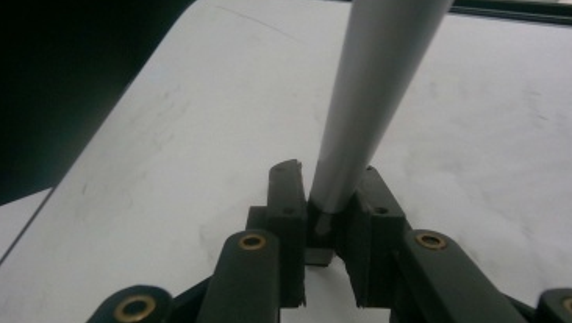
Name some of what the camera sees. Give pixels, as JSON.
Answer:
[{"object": "marker", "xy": [378, 75]}]

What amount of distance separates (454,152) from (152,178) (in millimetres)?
143

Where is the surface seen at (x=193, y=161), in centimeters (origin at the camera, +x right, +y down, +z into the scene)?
(-4.6, 0.0, 17.0)

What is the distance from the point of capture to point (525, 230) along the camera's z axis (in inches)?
3.68

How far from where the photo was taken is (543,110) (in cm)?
10.5

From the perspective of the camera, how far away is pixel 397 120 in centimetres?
12.7

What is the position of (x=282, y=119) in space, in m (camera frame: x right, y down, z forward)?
(-0.002, -0.019, 0.154)

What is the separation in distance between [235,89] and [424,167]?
105 millimetres

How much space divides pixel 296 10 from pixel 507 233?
146 millimetres

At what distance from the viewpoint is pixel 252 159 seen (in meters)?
0.15

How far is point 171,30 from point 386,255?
221 mm

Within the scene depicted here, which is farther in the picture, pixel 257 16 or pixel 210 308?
pixel 257 16

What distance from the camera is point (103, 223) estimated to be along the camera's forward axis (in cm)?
18.3

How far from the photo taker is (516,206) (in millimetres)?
97

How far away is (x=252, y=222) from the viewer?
3.29 inches

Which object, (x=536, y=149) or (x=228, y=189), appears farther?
(x=228, y=189)

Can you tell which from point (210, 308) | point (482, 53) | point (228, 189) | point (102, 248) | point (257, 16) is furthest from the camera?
point (257, 16)

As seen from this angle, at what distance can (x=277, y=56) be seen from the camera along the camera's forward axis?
0.17 meters
